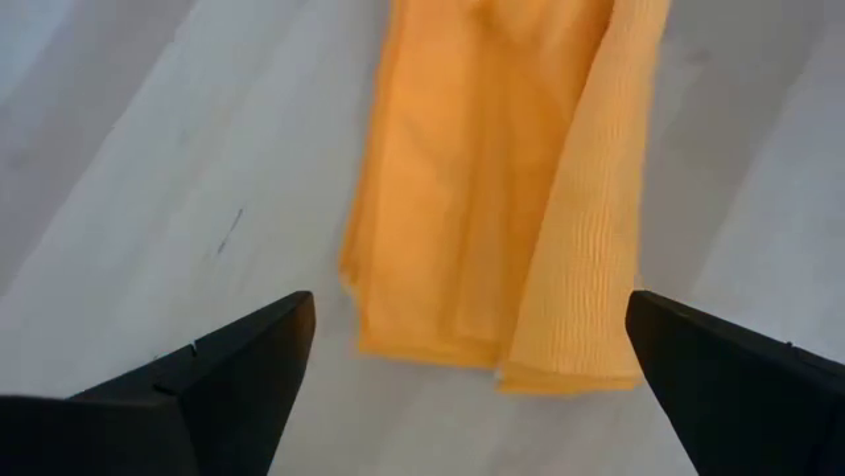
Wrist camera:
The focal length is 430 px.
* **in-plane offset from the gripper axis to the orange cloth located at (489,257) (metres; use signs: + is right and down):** [0.020, 0.023]
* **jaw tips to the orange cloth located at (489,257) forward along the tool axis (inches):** 3.9
